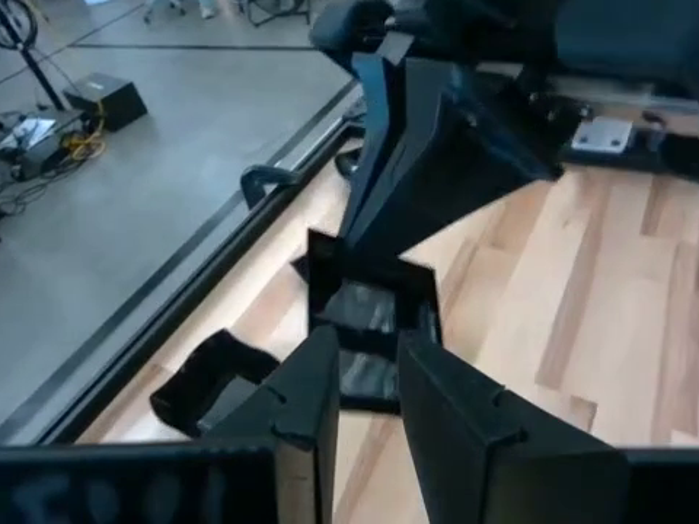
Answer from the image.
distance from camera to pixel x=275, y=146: 2.5 m
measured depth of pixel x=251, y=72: 3.3 m
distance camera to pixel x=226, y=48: 3.7 m
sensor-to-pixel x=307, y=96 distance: 2.9 m
